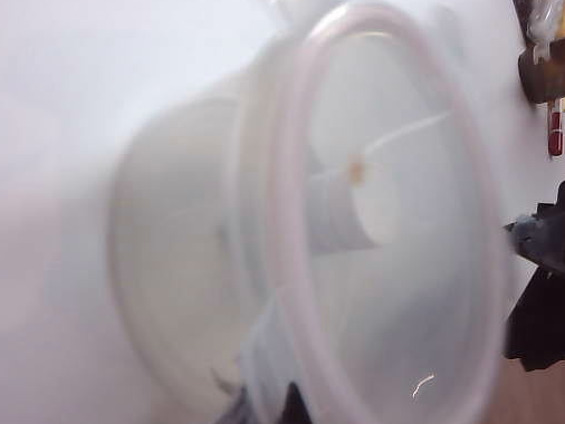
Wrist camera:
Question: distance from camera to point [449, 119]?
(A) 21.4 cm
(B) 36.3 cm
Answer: A

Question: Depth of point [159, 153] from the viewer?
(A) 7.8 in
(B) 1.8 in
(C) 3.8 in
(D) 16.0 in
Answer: A

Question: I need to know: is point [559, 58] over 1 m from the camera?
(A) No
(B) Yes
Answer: A

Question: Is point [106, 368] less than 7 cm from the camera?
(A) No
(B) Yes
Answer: A

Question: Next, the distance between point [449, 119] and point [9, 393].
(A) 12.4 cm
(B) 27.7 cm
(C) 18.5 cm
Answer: C

